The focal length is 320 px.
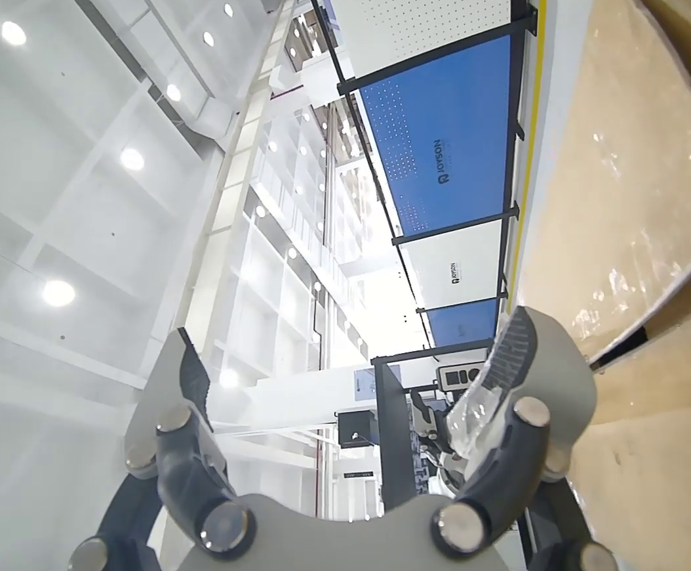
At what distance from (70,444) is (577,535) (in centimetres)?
379.3

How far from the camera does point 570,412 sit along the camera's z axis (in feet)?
0.250

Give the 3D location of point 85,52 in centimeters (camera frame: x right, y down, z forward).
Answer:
(-273.2, -244.0, 316.9)

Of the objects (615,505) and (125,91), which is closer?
(615,505)

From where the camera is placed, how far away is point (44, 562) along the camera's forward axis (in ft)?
7.470

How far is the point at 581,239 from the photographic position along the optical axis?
17.4 centimetres

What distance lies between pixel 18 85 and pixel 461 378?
424.5 centimetres

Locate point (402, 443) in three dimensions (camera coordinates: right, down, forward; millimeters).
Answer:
(153, 448, 867)

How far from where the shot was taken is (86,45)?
125.61 inches

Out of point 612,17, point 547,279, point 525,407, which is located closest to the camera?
point 525,407

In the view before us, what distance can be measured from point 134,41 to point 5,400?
3.868 metres

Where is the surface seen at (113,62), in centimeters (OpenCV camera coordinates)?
(-260.4, -248.4, 342.2)

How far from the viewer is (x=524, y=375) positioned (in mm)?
81

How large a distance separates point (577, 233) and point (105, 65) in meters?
4.811

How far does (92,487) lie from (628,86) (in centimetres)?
400.2

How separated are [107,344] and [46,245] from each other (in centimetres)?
104.8

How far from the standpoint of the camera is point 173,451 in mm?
72

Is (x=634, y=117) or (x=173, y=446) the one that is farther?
(x=634, y=117)

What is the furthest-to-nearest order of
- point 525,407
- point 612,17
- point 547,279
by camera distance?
point 547,279 → point 612,17 → point 525,407

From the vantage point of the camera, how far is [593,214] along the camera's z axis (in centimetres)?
15.7

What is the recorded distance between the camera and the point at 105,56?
335.6 cm

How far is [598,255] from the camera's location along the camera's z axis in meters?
0.158

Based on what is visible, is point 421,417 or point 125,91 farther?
point 125,91
